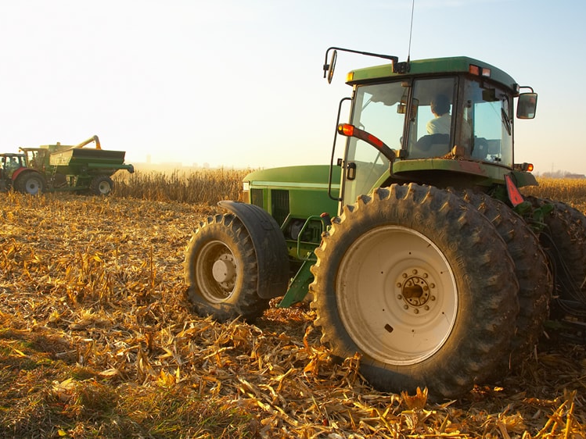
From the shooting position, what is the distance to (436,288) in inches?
133

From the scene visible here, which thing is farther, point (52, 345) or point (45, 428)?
point (52, 345)

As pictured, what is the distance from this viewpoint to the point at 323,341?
11.9ft

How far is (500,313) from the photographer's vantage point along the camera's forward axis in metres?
2.83

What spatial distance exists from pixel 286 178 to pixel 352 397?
2.88m

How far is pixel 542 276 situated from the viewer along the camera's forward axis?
10.1 ft

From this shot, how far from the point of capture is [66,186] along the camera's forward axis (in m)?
20.5

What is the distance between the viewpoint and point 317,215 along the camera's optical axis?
5261mm

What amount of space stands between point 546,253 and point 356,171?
1636 millimetres

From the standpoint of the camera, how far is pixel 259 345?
13.2ft

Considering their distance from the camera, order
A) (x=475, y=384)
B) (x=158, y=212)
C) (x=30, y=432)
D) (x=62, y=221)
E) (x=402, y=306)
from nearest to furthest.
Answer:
(x=30, y=432) < (x=475, y=384) < (x=402, y=306) < (x=62, y=221) < (x=158, y=212)

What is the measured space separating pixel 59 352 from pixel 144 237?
594cm

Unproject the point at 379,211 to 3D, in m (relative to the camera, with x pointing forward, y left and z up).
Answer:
(3.35, -0.58, 0.05)

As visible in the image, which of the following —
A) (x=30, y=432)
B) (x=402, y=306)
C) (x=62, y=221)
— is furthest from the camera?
(x=62, y=221)

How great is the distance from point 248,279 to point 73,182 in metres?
18.2

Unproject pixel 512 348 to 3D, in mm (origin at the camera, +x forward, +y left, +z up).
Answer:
(2951, -1278, -754)

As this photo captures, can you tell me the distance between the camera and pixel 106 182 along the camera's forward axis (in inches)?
826

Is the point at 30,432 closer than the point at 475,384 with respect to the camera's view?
Yes

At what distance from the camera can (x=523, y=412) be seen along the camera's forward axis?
10.2 ft

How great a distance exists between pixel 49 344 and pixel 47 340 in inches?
4.2

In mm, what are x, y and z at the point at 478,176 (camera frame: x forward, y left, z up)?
(3758, -1377, 323)

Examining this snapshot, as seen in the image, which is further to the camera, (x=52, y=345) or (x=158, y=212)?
(x=158, y=212)

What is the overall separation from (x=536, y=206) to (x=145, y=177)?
18.6 meters
